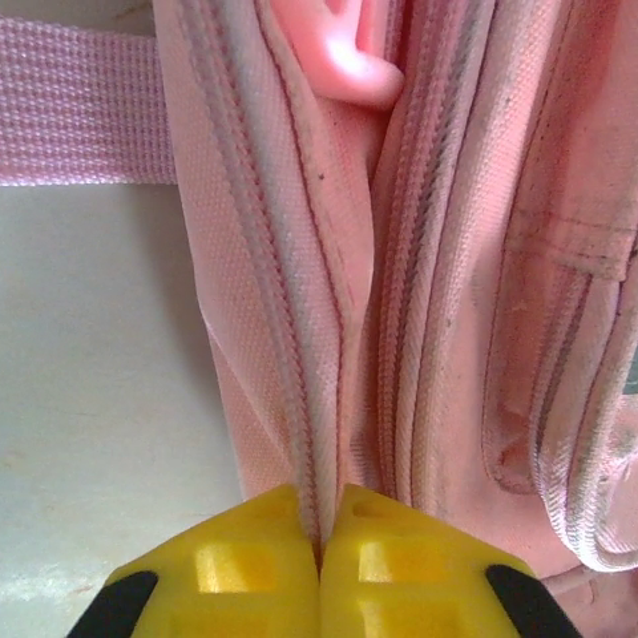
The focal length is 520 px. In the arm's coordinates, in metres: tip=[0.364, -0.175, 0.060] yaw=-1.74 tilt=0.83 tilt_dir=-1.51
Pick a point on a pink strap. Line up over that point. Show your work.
Pink strap: at (19, 113)
Going straight down, the gripper lands at: (246, 469)
Error right in the image: about -0.027 m
Error up in the image: about 0.068 m
Image right, in the arm's axes = (cos(yaw), sin(yaw)) = (cos(-1.74), sin(-1.74)) = (-0.168, -0.986)
Image up, in the arm's axes = (-sin(yaw), cos(yaw)) = (0.986, -0.168)
Move = error right * image right + error up * image up = -0.027 * (-0.168, -0.986) + 0.068 * (0.986, -0.168) = (0.072, 0.015) m
New position = tip + move = (0.364, -0.175) + (0.072, 0.015) = (0.436, -0.160) m
Distance to move = sqrt(0.072^2 + 0.015^2) = 0.074 m
Lined up before moving (within 0.02 m)? 0.074 >= 0.02, so no
